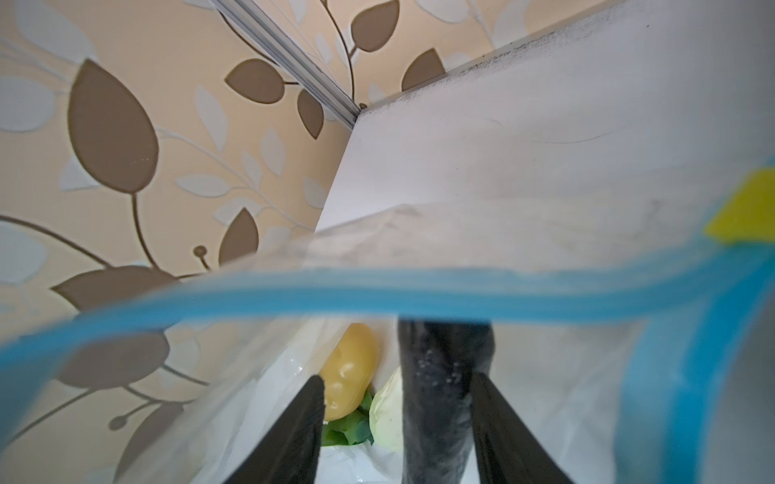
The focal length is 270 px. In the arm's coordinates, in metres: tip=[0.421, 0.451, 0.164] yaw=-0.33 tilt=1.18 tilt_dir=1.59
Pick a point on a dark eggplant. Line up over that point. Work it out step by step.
Dark eggplant: at (448, 351)
Going straight down, the gripper lands at: (411, 393)
Gap right in the image ≈ 0.021 m
Gap up in the image ≈ 0.009 m
Image right, in the arm's axes = (cos(yaw), sin(yaw)) = (cos(-0.33), sin(-0.33)) = (0.946, -0.324)
Image up, in the arm's axes = (-sin(yaw), cos(yaw)) = (0.324, 0.946)
Move = gap right × image right + gap up × image up = 0.021 × (0.946, -0.324) + 0.009 × (0.324, 0.946) = (0.023, 0.002) m
Goal = tip + move = (0.421, 0.451) + (0.023, 0.002) = (0.444, 0.453) m
Length of the move = √(0.023² + 0.002²) = 0.023 m
Lined up already (within 0.02 m)? 0.023 ≥ 0.02, so no
